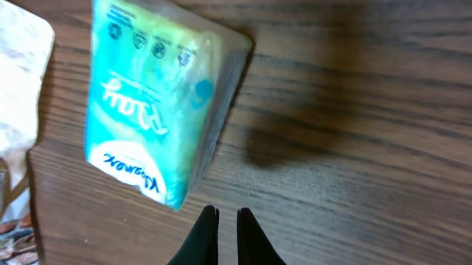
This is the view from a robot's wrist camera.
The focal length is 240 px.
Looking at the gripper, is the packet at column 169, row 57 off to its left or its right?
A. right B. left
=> B
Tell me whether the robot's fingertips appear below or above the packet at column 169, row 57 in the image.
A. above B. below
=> B
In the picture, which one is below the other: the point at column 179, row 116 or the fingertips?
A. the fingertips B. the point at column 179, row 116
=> A
